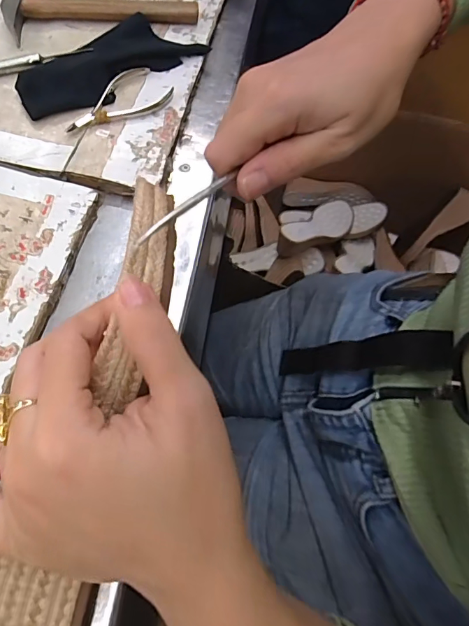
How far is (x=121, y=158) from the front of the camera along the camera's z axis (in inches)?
12.29

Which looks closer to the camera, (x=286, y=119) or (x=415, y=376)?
(x=286, y=119)

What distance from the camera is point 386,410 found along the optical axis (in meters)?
0.350

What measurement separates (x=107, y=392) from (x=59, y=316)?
0.108 m

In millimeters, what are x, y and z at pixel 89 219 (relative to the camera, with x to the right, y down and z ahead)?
(-106, -69, 294)

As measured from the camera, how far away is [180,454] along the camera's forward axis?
0.168 m

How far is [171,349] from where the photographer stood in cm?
17.2

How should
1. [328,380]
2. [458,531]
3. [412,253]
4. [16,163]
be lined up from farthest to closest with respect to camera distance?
[412,253] → [328,380] → [458,531] → [16,163]

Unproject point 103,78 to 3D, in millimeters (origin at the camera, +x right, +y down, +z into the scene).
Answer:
(-114, -207, 329)

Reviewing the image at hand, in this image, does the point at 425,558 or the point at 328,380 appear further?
the point at 328,380

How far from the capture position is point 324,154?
0.211 meters

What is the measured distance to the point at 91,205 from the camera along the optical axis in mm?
296

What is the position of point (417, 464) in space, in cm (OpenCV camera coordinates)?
(11.1, 8.6, 34.0)

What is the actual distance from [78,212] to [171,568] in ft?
0.704

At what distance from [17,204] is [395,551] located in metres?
0.351

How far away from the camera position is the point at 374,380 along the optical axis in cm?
36.6

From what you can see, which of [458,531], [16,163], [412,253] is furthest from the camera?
[412,253]

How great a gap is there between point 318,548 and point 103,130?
0.365m

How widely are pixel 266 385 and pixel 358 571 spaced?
15.6 centimetres

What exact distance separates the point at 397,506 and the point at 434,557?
0.031 metres

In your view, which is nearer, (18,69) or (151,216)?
(151,216)

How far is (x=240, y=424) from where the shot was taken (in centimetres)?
48.9

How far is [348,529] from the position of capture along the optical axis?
405mm
